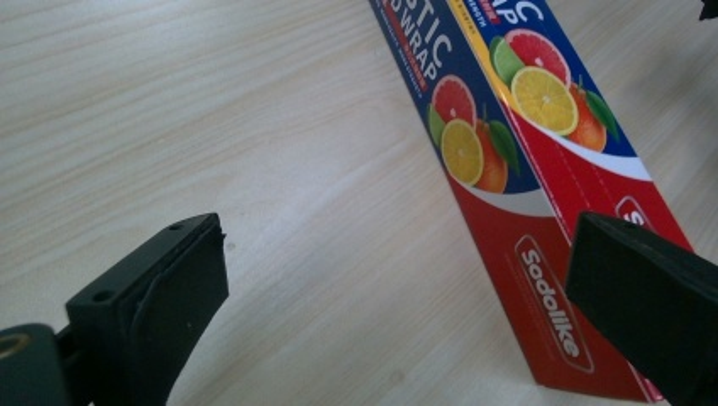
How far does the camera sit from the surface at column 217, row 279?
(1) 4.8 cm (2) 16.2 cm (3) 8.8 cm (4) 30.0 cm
(3)

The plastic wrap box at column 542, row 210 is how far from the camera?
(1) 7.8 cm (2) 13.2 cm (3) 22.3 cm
(2)

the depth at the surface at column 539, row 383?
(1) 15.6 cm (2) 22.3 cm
(1)

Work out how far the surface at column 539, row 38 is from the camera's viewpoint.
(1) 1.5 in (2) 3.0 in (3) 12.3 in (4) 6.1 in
(4)

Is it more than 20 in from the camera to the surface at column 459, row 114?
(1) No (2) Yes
(1)

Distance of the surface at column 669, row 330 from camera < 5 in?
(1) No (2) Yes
(2)

